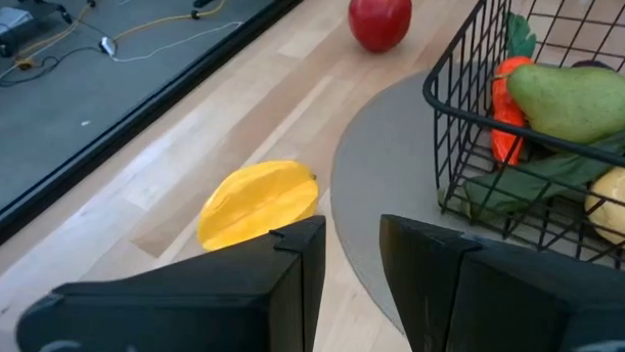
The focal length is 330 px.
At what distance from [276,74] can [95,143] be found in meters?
0.237

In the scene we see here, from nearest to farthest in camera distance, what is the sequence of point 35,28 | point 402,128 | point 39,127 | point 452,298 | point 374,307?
point 452,298, point 374,307, point 402,128, point 39,127, point 35,28

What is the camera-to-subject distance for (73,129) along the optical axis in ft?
5.938

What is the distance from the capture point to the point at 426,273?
74mm

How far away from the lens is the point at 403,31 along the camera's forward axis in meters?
0.419

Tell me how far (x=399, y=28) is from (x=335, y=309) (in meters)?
0.339

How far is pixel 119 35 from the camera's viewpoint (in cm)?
246.9

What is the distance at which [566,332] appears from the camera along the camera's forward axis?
39 mm

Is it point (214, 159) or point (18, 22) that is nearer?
point (214, 159)

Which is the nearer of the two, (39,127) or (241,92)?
(241,92)

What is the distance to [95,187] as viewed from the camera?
361mm

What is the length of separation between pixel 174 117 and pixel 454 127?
0.336m

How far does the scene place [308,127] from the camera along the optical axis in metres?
0.391

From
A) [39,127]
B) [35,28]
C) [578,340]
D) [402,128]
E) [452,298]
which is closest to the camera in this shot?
[578,340]

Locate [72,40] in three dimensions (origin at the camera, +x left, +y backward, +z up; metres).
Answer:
(1.775, -2.477, 1.002)

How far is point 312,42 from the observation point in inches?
20.17

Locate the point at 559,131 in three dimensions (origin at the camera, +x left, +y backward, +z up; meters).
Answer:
(-0.209, -0.272, 0.038)

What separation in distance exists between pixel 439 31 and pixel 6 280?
1.948ft

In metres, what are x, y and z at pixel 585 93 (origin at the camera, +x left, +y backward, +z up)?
(-0.217, -0.255, 0.065)

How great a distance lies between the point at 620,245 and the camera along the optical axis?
227 mm

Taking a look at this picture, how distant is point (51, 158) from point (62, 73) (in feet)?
2.764

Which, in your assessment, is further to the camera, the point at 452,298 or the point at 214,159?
the point at 214,159

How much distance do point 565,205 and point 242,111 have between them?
354 mm
